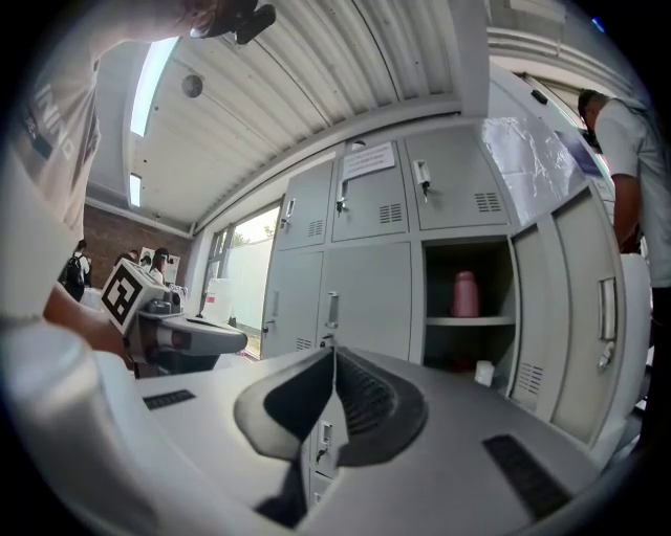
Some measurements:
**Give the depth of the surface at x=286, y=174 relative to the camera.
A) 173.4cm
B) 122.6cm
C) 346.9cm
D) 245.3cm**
A

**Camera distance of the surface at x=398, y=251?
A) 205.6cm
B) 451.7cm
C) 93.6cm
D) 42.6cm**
D

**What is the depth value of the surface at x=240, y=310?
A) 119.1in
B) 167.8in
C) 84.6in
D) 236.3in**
C

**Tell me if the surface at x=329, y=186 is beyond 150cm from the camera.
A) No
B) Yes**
A

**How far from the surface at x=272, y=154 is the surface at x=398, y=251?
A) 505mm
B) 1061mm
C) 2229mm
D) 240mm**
C

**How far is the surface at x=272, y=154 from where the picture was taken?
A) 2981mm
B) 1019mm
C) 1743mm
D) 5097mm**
C

